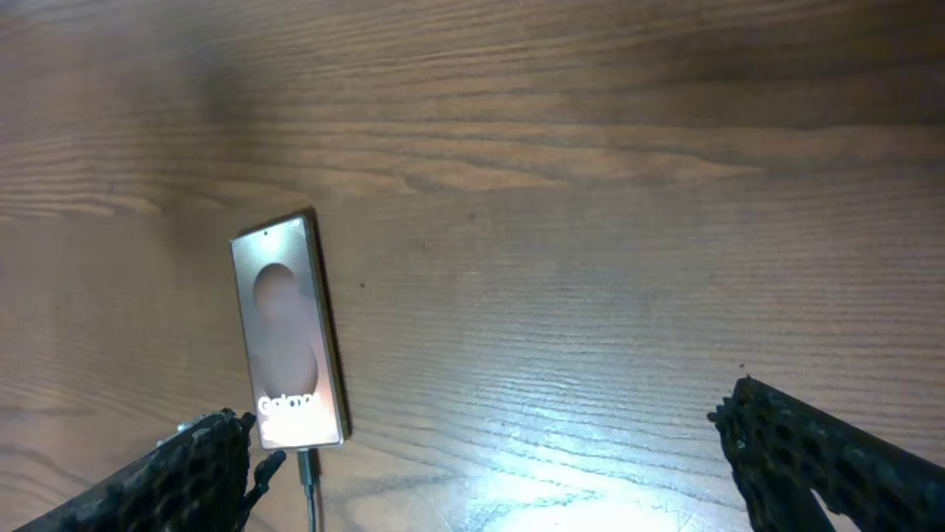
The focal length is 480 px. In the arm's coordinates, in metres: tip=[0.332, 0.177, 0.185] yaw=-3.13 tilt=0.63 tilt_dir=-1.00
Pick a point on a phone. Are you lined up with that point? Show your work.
Phone: pixel (288, 333)
Where the gripper would land if lowered vertically: (592, 354)
Offset right in the image ≈ -0.211 m
Offset up in the image ≈ 0.007 m
Image right, in the arm's axes = (cos(yaw), sin(yaw)) = (cos(-3.13), sin(-3.13)) = (-1.000, -0.012)
Image up, in the arm's axes = (-sin(yaw), cos(yaw)) = (0.012, -1.000)
Move = offset right * image right + offset up * image up = -0.211 * (-1.000, -0.012) + 0.007 * (0.012, -1.000) = (0.211, -0.004) m
Goal = tip + move = (0.332, 0.177) + (0.211, -0.004) = (0.543, 0.173) m
Length of the move = sqrt(0.211^2 + (-0.004)^2) = 0.211 m
Lined up (within 0.02 m)? 0.211 >= 0.02, so no
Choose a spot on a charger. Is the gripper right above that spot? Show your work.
Charger: pixel (310, 488)
Where the gripper would land if lowered vertically: (592, 354)
Offset right in the image ≈ -0.198 m
Offset up in the image ≈ -0.103 m
Image right, in the arm's axes = (cos(yaw), sin(yaw)) = (cos(-3.13), sin(-3.13)) = (-1.000, -0.012)
Image up, in the arm's axes = (-sin(yaw), cos(yaw)) = (0.012, -1.000)
Move = offset right * image right + offset up * image up = -0.198 * (-1.000, -0.012) + (-0.103) * (0.012, -1.000) = (0.197, 0.105) m
Goal = tip + move = (0.332, 0.177) + (0.197, 0.105) = (0.529, 0.282) m
Length of the move = sqrt(0.197^2 + 0.105^2) = 0.223 m
Lined up (within 0.02 m)? 0.223 >= 0.02, so no
